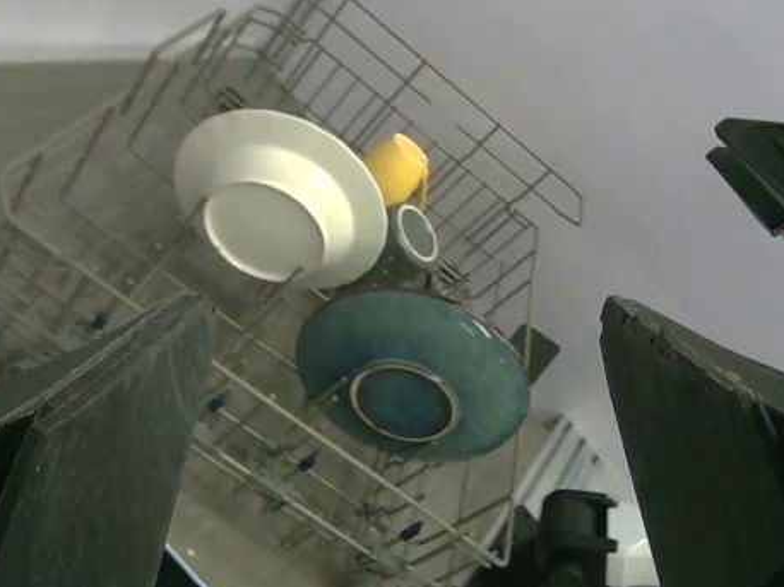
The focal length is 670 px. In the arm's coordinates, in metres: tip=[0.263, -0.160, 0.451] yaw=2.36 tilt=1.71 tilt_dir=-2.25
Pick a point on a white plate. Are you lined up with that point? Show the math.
White plate: pixel (320, 214)
Spot straight below the gripper: below the picture
Offset right in the picture ≈ 0.102 m
Offset up in the picture ≈ 0.344 m
Picture right, in the arm's axes = (cos(yaw), sin(yaw)) = (cos(2.36), sin(2.36)) = (-0.710, 0.704)
Picture up, in the arm's axes = (-sin(yaw), cos(yaw)) = (-0.704, -0.710)
Move = offset right × picture right + offset up × picture up = 0.102 × (-0.710, 0.704) + 0.344 × (-0.704, -0.710) = (-0.315, -0.172) m
Target = tip + move = (0.263, -0.160) + (-0.315, -0.172) = (-0.052, -0.332) m
Length of the move = √((-0.315)² + (-0.172)²) = 0.359 m
Lined up (within 0.02 m)? 0.359 ≥ 0.02, so no
